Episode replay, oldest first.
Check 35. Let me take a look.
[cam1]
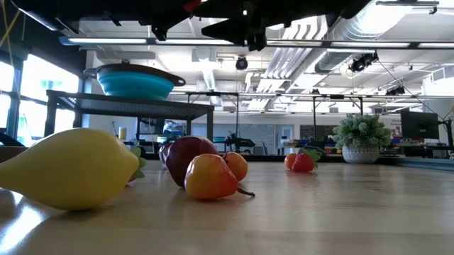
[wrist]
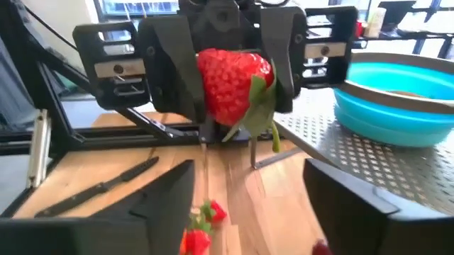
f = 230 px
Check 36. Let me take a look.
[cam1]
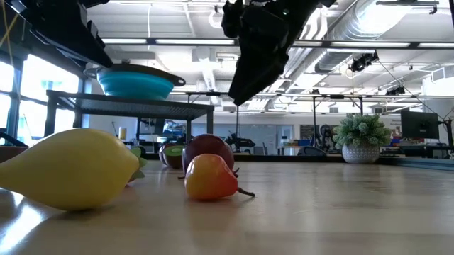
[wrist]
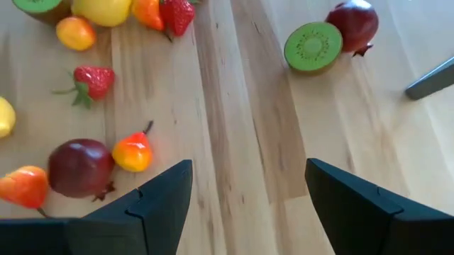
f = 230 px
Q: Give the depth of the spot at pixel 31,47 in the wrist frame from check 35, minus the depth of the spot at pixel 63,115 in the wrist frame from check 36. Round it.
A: 17 cm
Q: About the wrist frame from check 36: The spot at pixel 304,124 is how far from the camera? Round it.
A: 23 cm
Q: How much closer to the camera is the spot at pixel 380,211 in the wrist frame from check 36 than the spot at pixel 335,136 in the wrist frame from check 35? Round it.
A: 25 cm
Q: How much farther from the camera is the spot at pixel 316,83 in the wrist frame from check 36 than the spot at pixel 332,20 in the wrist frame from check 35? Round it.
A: 7 cm
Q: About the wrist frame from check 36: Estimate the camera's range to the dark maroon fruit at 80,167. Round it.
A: 17 cm
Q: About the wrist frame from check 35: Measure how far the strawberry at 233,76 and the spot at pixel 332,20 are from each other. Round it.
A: 11 cm
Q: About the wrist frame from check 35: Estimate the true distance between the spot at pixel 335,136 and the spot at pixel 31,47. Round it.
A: 52 cm
